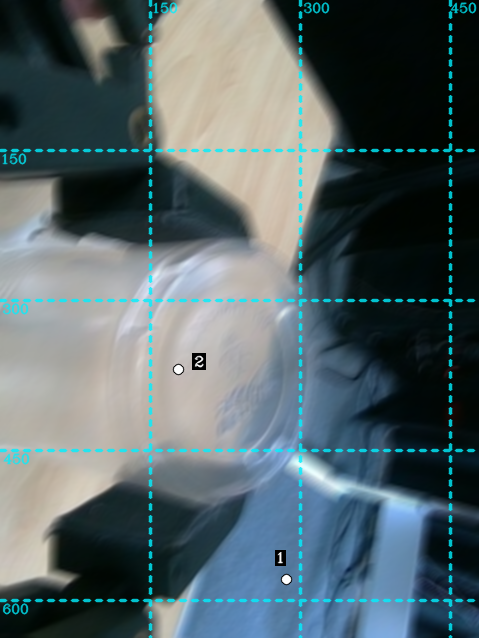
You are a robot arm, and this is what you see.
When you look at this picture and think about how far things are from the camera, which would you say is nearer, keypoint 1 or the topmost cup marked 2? The nearer one is the topmost cup marked 2.
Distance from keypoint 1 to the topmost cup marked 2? Roughly 1.711 metres in a straight line.
